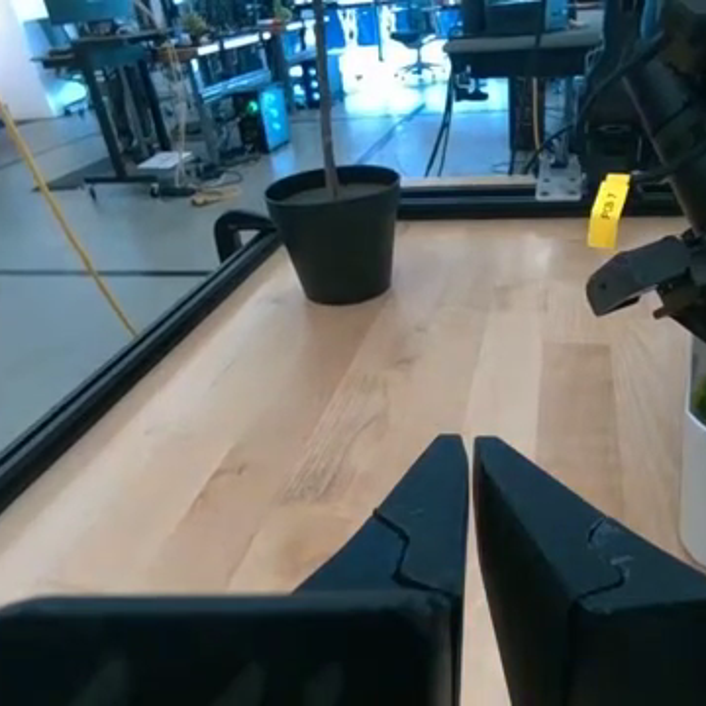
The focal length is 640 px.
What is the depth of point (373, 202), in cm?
51.5
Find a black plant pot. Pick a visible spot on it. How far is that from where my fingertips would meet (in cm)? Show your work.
Where the fingertips would meet: at (473, 470), depth ≈ 11.0 cm
Black plant pot: at (334, 228), depth ≈ 51.5 cm
Forward = object depth − fingertip depth = 51.5 − 11.0 = 40.5 cm
Right of the fingertips ≈ -7.5 cm
Down from the fingertips ≈ -12.5 cm
Distance = √(forward² + right² + down²) = √(40.5² + (-7.5)² + (-12.5)²) = 43.0 cm
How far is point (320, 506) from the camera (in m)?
0.35
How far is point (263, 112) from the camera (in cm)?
498.5
